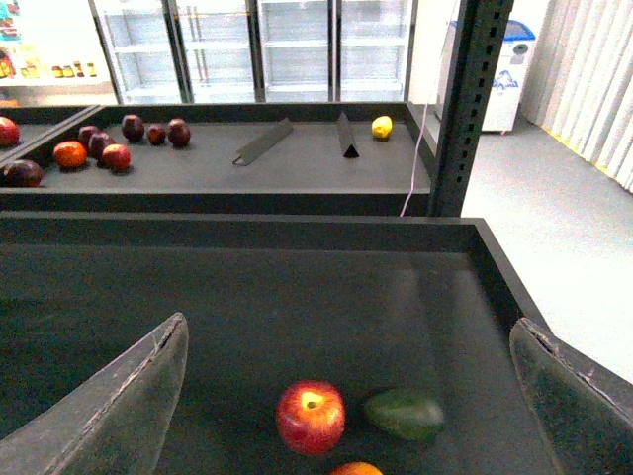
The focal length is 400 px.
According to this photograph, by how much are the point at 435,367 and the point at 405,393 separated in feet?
0.342

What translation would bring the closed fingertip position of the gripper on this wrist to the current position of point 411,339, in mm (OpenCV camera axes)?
(140, 130, 512)

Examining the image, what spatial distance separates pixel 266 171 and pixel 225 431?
0.778 m

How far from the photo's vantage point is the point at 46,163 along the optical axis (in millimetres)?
1184

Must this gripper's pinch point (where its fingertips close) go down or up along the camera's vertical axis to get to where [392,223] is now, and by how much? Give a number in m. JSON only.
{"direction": "up", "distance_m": 0.060}

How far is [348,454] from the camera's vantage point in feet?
1.503

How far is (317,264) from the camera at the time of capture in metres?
0.771

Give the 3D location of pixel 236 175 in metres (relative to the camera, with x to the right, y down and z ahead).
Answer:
(-0.226, -0.188, 1.112)

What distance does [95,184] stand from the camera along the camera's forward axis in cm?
107.9

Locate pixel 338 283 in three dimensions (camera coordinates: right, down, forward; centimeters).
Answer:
(4.0, 7.6, 72.3)

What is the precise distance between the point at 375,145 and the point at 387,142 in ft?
0.168

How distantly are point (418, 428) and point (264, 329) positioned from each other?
0.281 m

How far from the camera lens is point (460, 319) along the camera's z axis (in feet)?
2.130

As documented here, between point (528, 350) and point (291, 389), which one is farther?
point (291, 389)

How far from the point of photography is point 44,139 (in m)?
1.204

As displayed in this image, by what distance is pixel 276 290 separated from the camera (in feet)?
2.323

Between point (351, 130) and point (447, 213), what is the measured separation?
71.8 centimetres

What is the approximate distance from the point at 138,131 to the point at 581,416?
150.1 centimetres

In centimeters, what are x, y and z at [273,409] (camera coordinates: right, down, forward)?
(-5.6, 21.6, 50.9)

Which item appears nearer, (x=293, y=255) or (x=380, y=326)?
(x=380, y=326)

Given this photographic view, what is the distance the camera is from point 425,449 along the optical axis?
1.518ft

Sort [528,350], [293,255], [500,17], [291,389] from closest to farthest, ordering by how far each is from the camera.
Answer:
1. [528,350]
2. [291,389]
3. [500,17]
4. [293,255]

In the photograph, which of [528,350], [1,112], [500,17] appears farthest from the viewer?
[1,112]

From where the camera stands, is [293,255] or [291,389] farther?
[293,255]

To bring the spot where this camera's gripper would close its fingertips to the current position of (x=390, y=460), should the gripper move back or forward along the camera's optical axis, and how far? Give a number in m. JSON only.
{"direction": "forward", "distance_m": 0.352}

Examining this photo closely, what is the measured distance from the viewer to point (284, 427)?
1.441 ft

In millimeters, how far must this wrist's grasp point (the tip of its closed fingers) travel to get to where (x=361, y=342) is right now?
527
